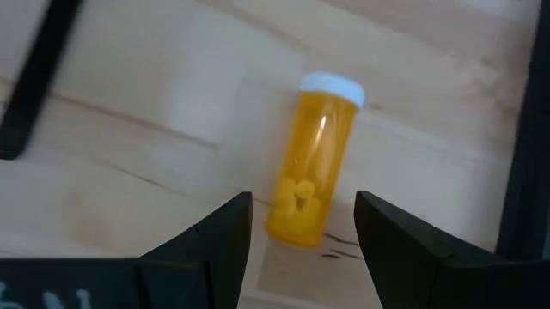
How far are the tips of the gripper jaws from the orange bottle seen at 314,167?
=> 0.6 in
